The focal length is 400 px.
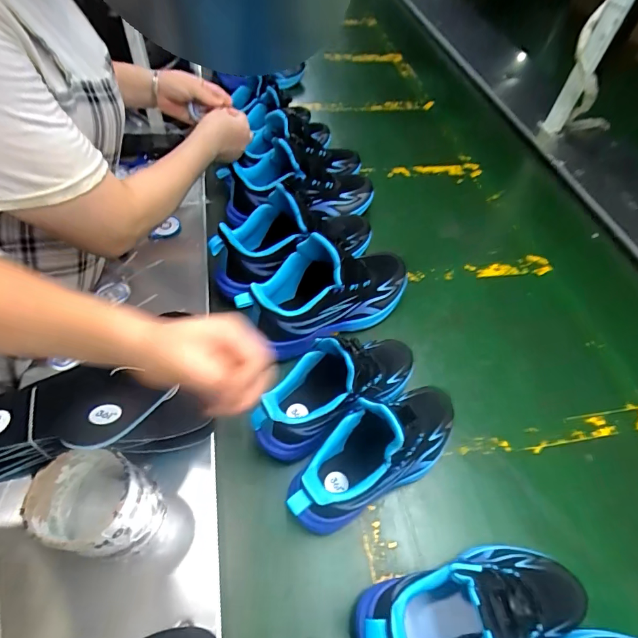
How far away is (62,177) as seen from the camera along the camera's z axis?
0.357 metres

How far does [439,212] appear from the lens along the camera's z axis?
3.145 ft

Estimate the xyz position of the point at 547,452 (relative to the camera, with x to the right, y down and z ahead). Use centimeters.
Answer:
(30.6, 17.9, 53.4)

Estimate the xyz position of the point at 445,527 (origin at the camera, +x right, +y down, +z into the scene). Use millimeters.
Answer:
(148, 245, 469)

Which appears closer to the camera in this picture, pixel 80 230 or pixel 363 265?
pixel 80 230

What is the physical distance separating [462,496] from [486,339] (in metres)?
0.253

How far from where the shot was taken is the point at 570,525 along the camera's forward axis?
0.483m

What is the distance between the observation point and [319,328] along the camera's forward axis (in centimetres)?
55.9

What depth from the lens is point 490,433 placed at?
544 mm

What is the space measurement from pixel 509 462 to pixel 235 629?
37.4 cm

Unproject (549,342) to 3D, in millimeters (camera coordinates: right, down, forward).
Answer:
(369, 38, 639)

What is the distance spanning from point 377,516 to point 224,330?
33.0 centimetres

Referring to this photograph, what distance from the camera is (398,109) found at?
44.61 inches

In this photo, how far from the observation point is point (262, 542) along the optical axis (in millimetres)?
444

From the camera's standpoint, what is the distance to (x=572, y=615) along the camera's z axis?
1.256 ft

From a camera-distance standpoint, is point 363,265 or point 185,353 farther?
point 363,265

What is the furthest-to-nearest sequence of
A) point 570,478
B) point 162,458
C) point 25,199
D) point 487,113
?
1. point 487,113
2. point 570,478
3. point 162,458
4. point 25,199

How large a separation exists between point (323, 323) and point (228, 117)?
1.140 feet

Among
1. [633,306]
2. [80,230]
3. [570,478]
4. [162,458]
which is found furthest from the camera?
[633,306]

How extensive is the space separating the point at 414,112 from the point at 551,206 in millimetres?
463

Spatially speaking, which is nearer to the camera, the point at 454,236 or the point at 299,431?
the point at 299,431

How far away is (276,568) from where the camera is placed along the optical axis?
16.96 inches

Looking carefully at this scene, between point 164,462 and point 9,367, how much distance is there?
267 mm
